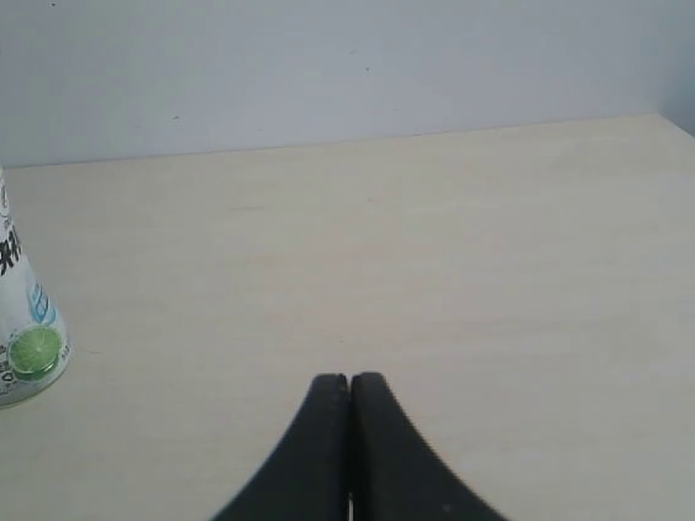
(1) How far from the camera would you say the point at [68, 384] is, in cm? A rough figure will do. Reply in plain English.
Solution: 37 centimeters or so.
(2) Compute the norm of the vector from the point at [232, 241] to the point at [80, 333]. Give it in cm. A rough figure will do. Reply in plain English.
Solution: 14 centimeters
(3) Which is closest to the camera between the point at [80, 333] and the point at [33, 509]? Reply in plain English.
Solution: It's the point at [33, 509].
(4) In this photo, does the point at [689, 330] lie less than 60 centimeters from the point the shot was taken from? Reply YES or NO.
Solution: YES.
